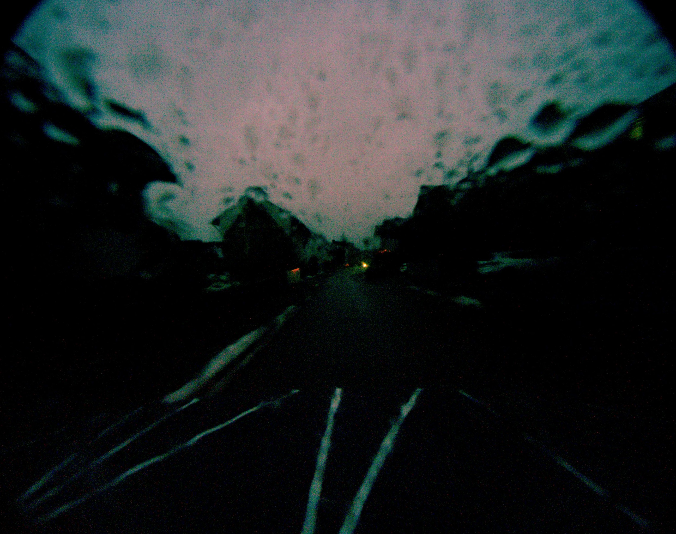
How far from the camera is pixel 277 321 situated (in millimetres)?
7055

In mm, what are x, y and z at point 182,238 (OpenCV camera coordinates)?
(-6665, -1312, 10104)

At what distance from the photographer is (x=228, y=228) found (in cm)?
2850

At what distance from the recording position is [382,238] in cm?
6138

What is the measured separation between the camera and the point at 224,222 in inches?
1119

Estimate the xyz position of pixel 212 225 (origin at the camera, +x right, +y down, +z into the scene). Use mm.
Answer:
(-15224, -5327, 28605)

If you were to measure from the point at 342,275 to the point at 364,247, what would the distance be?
10335 mm

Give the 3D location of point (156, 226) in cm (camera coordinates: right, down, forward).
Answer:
(-701, -165, 909)

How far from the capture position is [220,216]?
2822 cm

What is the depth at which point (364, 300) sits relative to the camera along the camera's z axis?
11.4 meters

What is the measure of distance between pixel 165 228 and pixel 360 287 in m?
12.1

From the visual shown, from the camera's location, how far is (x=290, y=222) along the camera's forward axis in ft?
93.8

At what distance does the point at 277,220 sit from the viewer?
28521 mm

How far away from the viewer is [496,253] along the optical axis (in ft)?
52.1

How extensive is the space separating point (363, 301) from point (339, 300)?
1.24 meters
